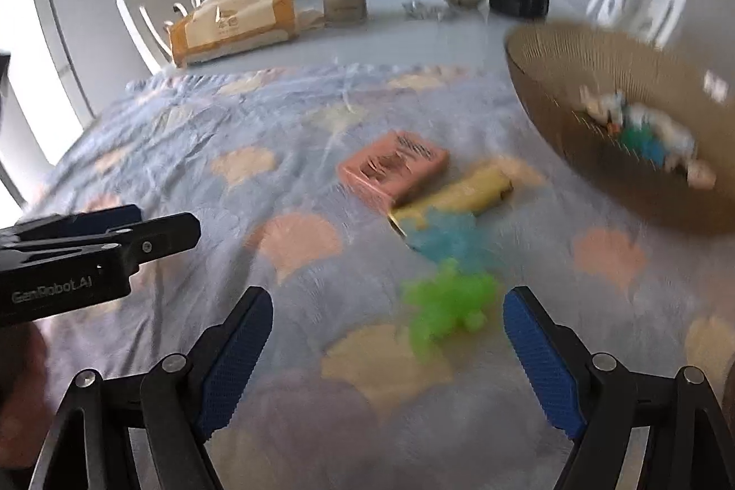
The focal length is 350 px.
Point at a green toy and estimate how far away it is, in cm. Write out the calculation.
Pixel: (451, 301)
Edge pixels: (413, 318), (496, 279)
Span in pixels = sqrt((496 - 413)^2 + (318 - 279)^2) = 92 px
Physical span ≈ 4.1 cm
Depth = focal length * physical span / span in pixels = 350 * 4.1 / 92 = 15.6 cm
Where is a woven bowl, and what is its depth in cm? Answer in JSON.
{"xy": [550, 58], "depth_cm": 26.8}
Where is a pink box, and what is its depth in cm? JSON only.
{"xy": [386, 174], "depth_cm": 20.1}
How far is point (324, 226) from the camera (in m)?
0.200
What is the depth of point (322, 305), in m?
0.164
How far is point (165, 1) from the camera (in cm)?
54.2
